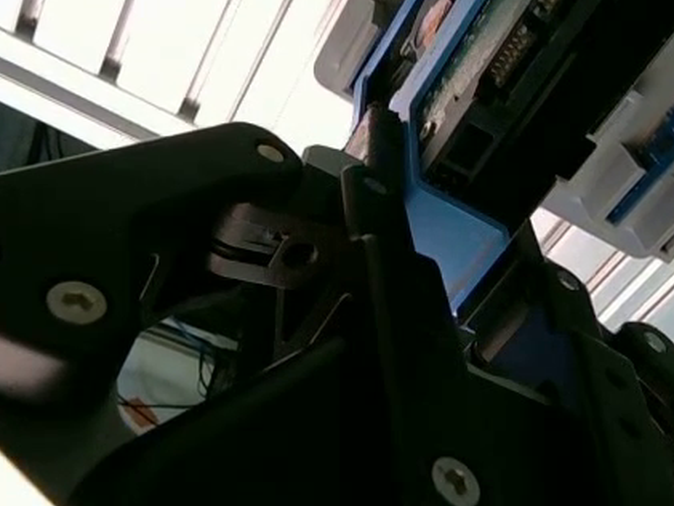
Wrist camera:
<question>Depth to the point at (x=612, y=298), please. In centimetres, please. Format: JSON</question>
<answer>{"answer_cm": 35.9}</answer>
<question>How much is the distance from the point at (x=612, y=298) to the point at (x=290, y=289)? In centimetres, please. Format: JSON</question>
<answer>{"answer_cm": 30.2}</answer>
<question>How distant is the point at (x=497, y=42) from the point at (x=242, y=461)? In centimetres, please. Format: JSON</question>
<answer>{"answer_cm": 8.8}</answer>
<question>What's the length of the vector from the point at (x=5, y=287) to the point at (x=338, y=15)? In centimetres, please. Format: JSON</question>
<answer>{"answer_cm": 23.6}</answer>
